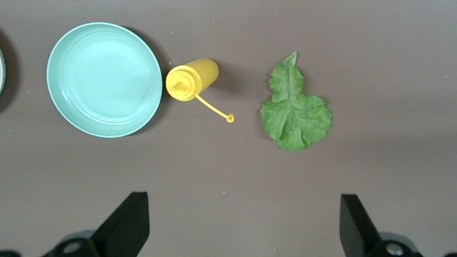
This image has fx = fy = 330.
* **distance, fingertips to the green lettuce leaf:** 40.7 cm
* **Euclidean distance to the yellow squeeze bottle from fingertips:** 27.8 cm
